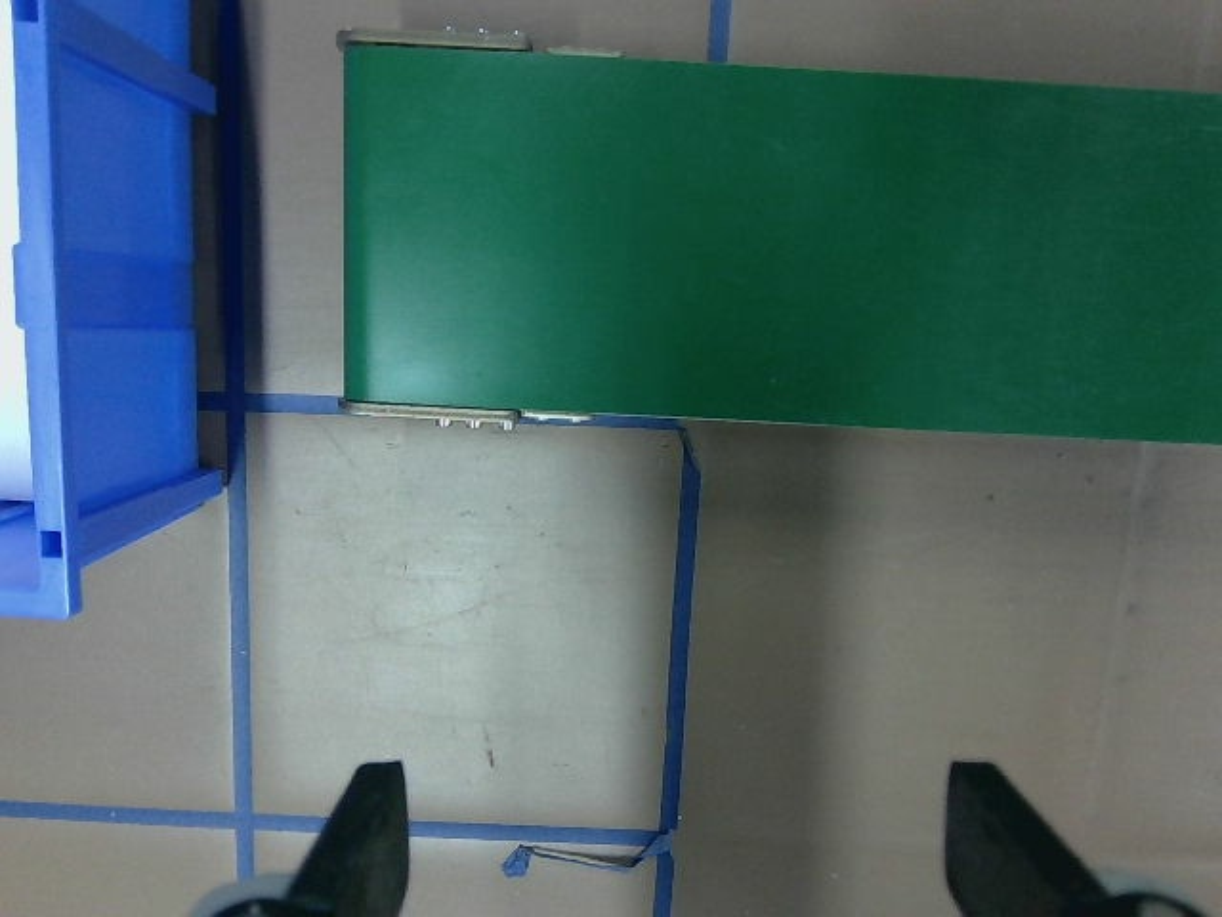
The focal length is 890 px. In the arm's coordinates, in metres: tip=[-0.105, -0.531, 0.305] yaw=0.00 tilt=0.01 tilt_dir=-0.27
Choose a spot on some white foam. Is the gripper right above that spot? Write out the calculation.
White foam: at (10, 430)
Going straight down, the gripper lands at: (637, 501)
Gap right in the picture ≈ -0.309 m
Gap up in the picture ≈ 0.047 m
Picture right, in the arm's axes = (cos(yaw), sin(yaw)) = (cos(0.00), sin(0.00)) = (1.000, 0.000)
Picture up, in the arm's axes = (-sin(yaw), cos(yaw)) = (0.000, 1.000)
Move = gap right * picture right + gap up * picture up = -0.309 * (1.000, 0.000) + 0.047 * (0.000, 1.000) = (-0.309, 0.047) m
New position = tip + move = (-0.105, -0.531) + (-0.309, 0.047) = (-0.414, -0.484) m
Distance to move = sqrt((-0.309)^2 + 0.047^2) = 0.313 m
Lined up (within 0.02 m)? 0.313 >= 0.02, so no
